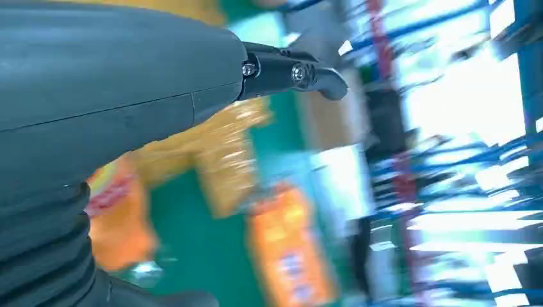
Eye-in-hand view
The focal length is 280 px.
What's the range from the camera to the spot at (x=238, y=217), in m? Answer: 0.46 metres.
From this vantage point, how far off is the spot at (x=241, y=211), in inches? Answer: 18 inches.
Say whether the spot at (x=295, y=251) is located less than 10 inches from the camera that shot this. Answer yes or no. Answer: No.
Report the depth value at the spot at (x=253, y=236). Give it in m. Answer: 0.48 metres.
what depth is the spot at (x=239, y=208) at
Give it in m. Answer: 0.46 metres.
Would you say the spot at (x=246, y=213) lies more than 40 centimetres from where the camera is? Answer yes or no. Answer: Yes.
